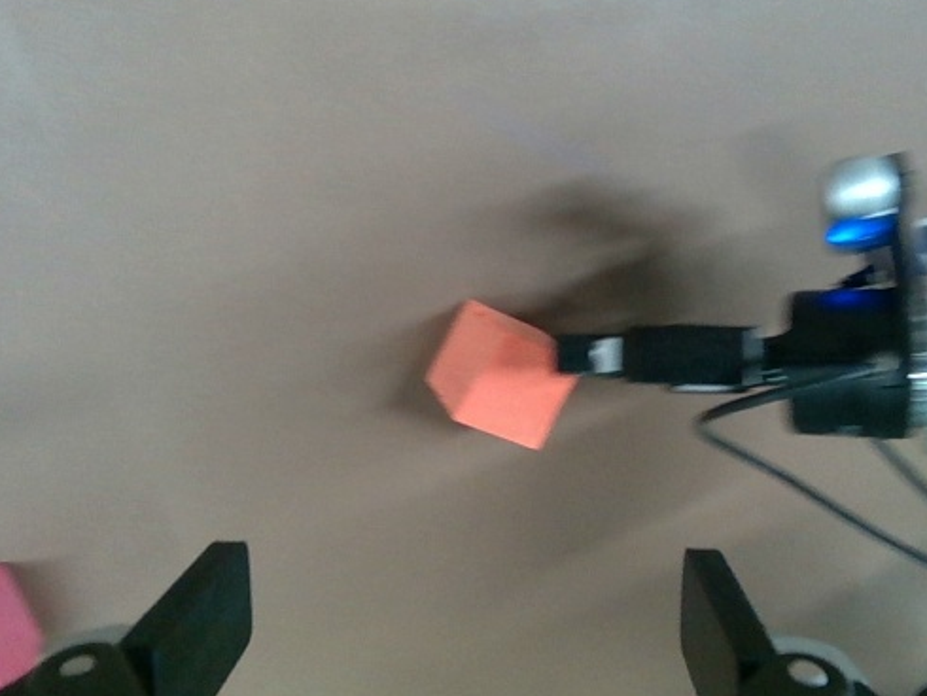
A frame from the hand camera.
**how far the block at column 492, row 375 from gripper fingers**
About 25.4 centimetres

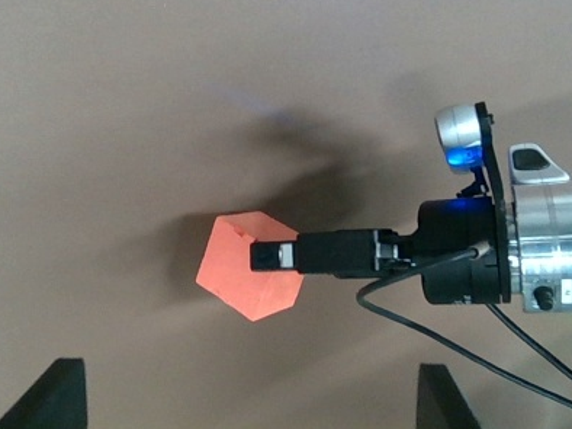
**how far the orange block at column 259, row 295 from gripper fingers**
About 25.4 centimetres

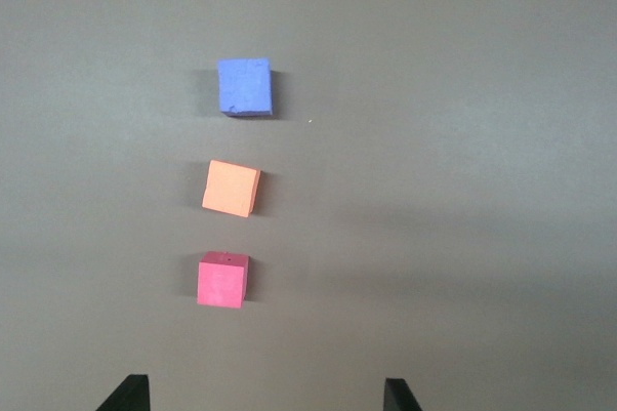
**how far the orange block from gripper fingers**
About 36.5 centimetres

